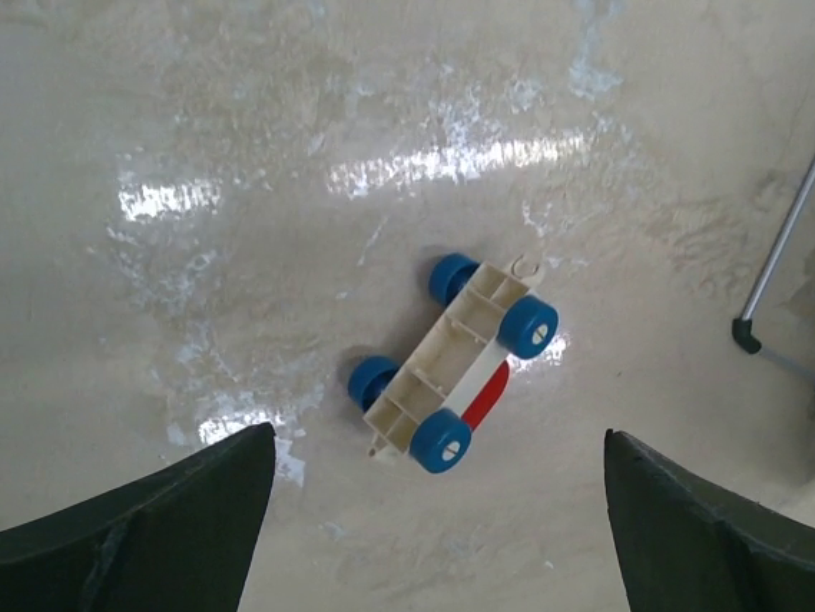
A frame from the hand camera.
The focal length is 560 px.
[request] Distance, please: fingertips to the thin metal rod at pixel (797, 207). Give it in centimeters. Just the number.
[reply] 31.8
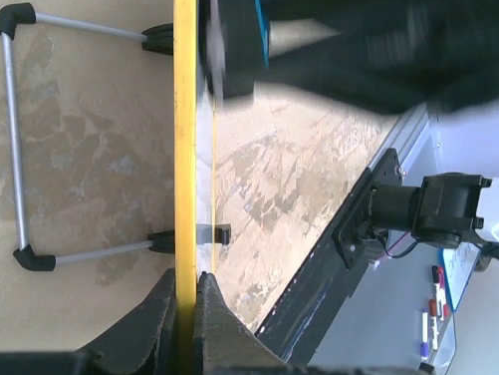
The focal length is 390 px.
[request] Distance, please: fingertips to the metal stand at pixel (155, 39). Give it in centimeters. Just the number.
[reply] 20.8
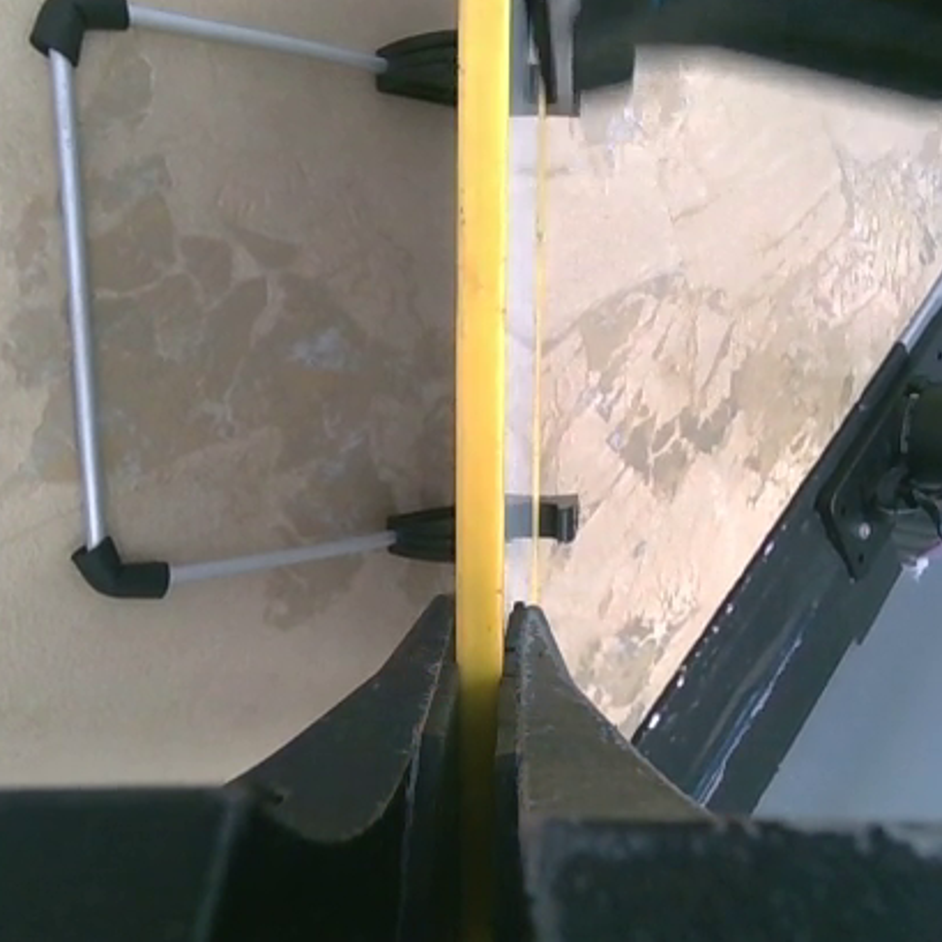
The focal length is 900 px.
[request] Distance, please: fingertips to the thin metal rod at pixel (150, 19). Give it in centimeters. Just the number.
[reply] 19.2
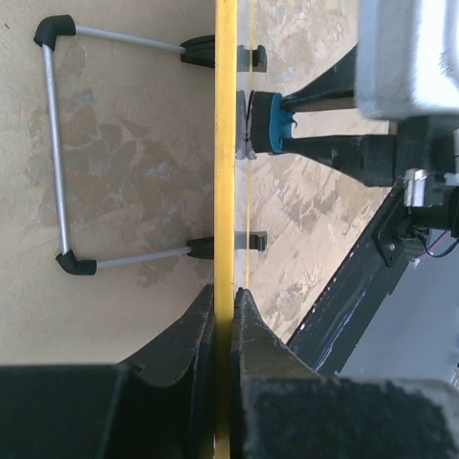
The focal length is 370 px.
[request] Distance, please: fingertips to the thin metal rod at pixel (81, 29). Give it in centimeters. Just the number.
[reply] 19.6
